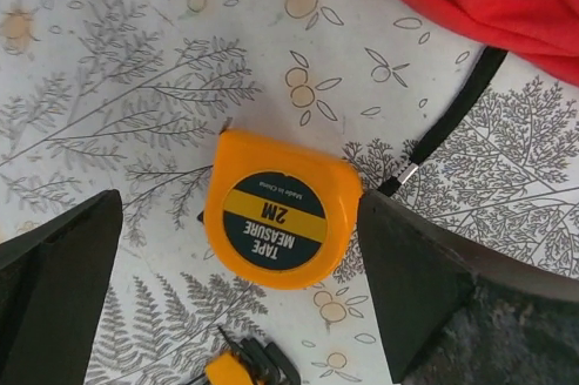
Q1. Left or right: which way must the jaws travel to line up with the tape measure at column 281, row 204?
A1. Right.

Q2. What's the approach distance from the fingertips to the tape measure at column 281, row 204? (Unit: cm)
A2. 1.4 cm.

